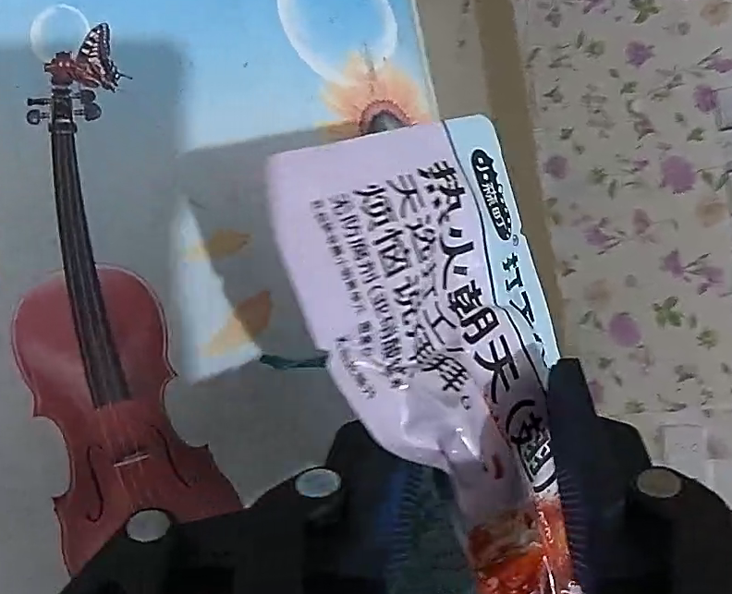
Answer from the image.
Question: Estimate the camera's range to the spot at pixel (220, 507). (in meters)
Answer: 0.126

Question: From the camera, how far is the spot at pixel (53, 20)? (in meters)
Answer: 0.108

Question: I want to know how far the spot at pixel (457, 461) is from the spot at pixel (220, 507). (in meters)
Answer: 0.062

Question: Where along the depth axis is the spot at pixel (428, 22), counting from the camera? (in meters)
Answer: 1.039

